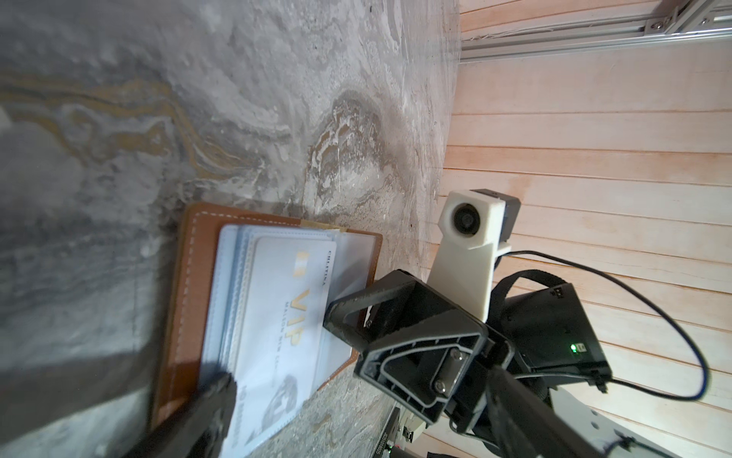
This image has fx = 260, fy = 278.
Prompt: Which is more close to camera, pixel (x=122, y=145) or pixel (x=307, y=370)?
Response: Pixel (x=122, y=145).

Prompt: Measure the straight-line distance from pixel (x=363, y=105) to pixel (x=623, y=307).
Response: Approximately 704 millimeters.

Prompt: Of pixel (x=476, y=320) and pixel (x=295, y=239), which has the smaller depth?
Response: Pixel (x=295, y=239).

Prompt: Which is further into the scene, pixel (x=185, y=23) or pixel (x=363, y=105)?
Response: Pixel (x=363, y=105).

